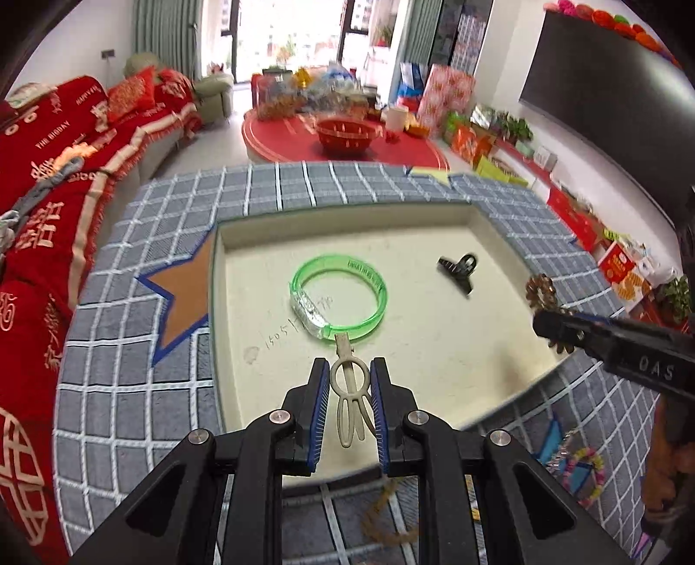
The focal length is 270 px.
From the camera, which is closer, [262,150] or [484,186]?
[484,186]

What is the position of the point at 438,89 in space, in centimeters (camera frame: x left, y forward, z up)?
(-78.6, 176.3, 185.1)

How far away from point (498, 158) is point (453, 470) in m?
2.367

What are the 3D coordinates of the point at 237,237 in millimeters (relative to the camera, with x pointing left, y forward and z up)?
(104, 226, 55)

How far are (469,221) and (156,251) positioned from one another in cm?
36.4

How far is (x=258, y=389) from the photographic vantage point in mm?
163

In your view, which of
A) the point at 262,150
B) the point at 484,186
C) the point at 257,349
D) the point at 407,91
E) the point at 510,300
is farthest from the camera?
the point at 407,91

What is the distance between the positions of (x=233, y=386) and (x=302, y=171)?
11.93 inches

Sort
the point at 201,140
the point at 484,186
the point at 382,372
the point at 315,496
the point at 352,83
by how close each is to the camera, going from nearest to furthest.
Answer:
the point at 382,372
the point at 315,496
the point at 484,186
the point at 352,83
the point at 201,140

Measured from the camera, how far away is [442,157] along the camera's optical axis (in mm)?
772

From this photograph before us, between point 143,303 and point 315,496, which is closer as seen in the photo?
point 315,496

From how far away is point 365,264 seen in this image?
0.736ft

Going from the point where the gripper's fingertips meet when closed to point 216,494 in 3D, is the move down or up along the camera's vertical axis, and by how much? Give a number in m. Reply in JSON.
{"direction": "down", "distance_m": 0.018}

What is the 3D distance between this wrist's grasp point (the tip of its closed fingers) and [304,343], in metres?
0.065

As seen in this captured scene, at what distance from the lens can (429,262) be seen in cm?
25.7

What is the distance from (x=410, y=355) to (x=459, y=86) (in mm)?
2644

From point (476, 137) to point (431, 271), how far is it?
7.213 feet

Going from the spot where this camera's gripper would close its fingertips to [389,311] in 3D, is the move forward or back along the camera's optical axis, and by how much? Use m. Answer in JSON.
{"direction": "forward", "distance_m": 0.083}

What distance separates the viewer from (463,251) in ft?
0.912

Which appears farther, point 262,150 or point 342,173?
point 262,150

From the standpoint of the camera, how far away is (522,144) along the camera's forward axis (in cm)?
159.7

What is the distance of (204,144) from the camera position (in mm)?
1609

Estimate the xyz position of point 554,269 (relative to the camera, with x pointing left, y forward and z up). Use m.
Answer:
(-0.290, 0.299, 0.040)

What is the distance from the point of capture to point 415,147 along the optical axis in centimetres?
77.6

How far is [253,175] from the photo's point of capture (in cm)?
32.7

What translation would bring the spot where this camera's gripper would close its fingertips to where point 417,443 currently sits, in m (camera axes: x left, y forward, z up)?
(-0.019, -0.063, -0.007)

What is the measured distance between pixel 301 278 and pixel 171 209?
0.215 meters
